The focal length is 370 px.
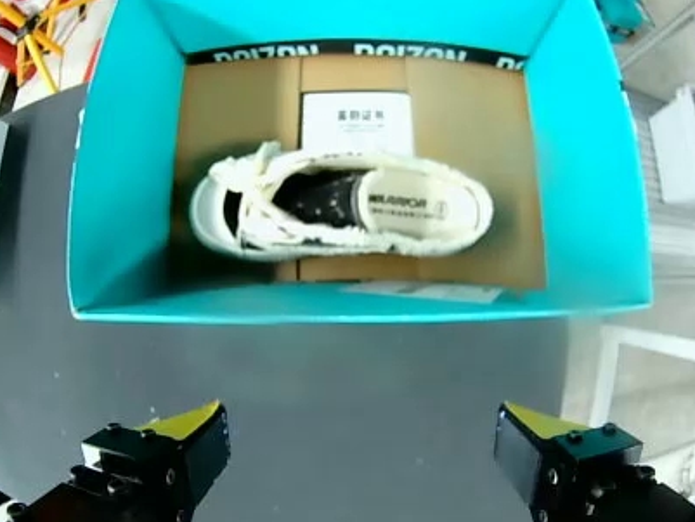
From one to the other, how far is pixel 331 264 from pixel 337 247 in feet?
0.260

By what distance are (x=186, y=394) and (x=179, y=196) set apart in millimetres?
209

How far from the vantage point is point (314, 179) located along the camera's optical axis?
0.291 metres

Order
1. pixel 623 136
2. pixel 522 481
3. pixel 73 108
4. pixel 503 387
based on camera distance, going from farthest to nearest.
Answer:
pixel 73 108
pixel 503 387
pixel 623 136
pixel 522 481

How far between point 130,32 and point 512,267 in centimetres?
42.4

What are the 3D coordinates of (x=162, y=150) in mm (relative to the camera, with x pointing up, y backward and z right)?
(114, -325, -187)

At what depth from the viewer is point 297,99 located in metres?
0.355

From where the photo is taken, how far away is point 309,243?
0.269 metres

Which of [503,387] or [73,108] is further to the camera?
[73,108]

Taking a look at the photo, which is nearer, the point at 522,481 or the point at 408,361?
the point at 522,481

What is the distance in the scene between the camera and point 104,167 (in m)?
0.235

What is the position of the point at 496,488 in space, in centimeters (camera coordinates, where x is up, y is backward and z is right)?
(-25.6, -33.3, 16.7)

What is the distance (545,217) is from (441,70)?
0.189m

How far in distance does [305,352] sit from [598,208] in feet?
0.964

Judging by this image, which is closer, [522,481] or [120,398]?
[522,481]

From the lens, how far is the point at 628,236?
0.207m

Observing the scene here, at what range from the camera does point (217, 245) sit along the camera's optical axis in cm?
30.3

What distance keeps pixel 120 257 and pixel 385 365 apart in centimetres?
26.0

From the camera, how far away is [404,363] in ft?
1.122

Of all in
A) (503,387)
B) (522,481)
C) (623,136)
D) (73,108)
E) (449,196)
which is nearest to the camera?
(522,481)

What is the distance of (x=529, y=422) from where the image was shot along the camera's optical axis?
94 mm

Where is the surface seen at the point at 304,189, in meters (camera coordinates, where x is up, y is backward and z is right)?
(0.057, -0.289, -0.035)

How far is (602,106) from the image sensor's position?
0.220 meters
